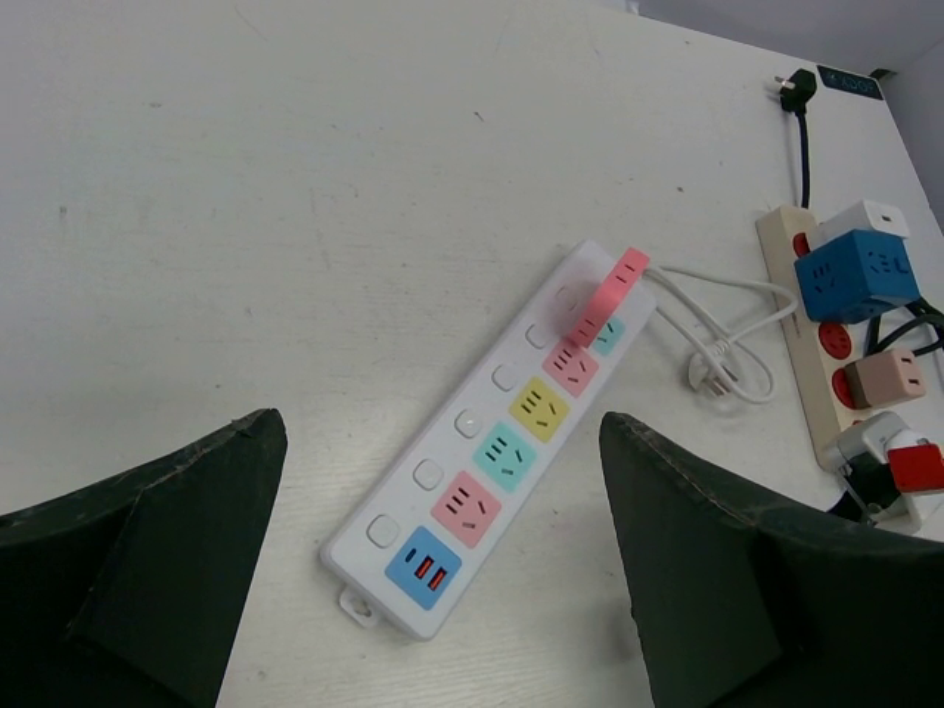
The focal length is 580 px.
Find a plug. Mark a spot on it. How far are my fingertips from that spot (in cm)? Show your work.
Where the fingertips would meet: at (440, 424), depth ≈ 14.9 cm
Plug: at (798, 89), depth ≈ 63.2 cm
Ahead = object depth − fingertip depth = 63.2 − 14.9 = 48.3 cm
Right of the fingertips ≈ 37.8 cm
Down from the fingertips ≈ -31.5 cm
Straight-line distance = √(ahead² + right² + down²) = √(48.3² + 37.8² + (-31.5)²) = 68.9 cm
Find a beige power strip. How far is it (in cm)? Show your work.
Pixel: (811, 339)
Opposite edges: (788, 343), (846, 328)
Size in the image = √((846 − 788)² + (343 − 328)²) = 60 px
True size ≈ 5.1 cm
Distance = focal length × true size ÷ size in the image = 580 × 5.1 ÷ 60 = 49.3 cm
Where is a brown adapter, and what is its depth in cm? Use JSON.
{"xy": [887, 379], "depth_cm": 46.0}
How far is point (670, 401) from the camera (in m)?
0.46
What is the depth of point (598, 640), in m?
0.38
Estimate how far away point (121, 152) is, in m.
0.38
